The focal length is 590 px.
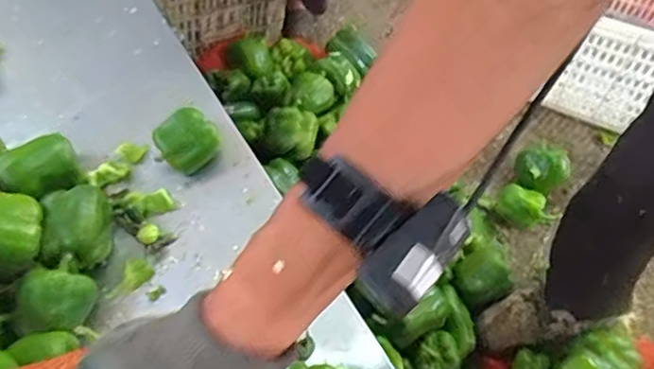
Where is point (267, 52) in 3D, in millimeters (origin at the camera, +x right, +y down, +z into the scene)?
(-126, -280, 1247)

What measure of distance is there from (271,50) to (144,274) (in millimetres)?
660

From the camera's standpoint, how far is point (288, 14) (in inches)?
52.72

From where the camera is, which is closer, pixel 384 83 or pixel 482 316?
pixel 384 83

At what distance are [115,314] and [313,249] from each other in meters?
0.461

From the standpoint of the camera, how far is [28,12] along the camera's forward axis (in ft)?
3.215

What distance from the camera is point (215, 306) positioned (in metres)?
0.330

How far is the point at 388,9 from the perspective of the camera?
146.0 cm

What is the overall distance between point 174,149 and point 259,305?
0.479 metres

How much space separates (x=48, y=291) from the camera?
651 mm

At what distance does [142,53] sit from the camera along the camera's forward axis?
0.904 m

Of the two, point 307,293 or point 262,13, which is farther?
point 262,13

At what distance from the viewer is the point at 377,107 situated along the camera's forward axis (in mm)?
335

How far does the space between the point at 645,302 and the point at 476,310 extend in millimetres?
341

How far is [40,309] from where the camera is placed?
65.0cm

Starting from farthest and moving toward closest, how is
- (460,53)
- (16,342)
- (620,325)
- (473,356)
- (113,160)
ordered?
1. (620,325)
2. (473,356)
3. (113,160)
4. (16,342)
5. (460,53)

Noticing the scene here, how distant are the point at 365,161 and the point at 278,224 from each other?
6.1 centimetres

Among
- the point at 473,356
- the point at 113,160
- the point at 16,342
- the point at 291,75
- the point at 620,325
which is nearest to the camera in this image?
the point at 16,342

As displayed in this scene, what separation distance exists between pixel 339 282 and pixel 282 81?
35.20 inches

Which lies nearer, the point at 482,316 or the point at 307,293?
the point at 307,293

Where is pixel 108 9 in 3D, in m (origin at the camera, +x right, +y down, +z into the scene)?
(-0.359, -0.286, 0.961)

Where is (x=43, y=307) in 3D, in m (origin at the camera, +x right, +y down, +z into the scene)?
(-0.315, 0.137, 0.650)

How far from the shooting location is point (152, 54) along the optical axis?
914mm
